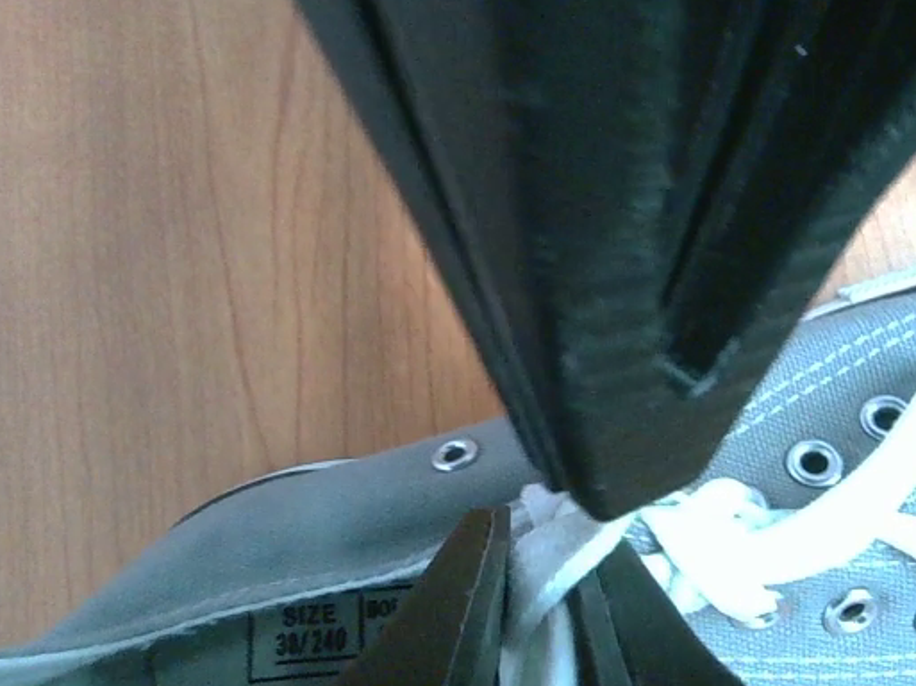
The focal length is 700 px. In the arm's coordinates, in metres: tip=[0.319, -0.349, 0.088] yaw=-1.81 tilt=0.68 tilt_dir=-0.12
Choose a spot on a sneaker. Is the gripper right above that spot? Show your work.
Sneaker: pixel (888, 552)
Spot straight below the gripper: (539, 553)
Gap right in the picture ≈ 0.055 m
Gap up in the picture ≈ -0.002 m
Picture right, in the arm's axes = (cos(yaw), sin(yaw)) = (cos(-1.81), sin(-1.81)) = (-0.237, -0.972)
Picture up, in the arm's axes = (-sin(yaw), cos(yaw)) = (0.972, -0.237)
Move = gap right × picture right + gap up × picture up = 0.055 × (-0.237, -0.972) + (-0.002) × (0.972, -0.237) = (-0.015, -0.053) m
Goal = tip + move = (0.319, -0.349) + (-0.015, -0.053) = (0.304, -0.402) m
Length of the move = √((-0.015)² + (-0.053)²) = 0.055 m
Lined up (within 0.02 m)? 0.055 ≥ 0.02, so no
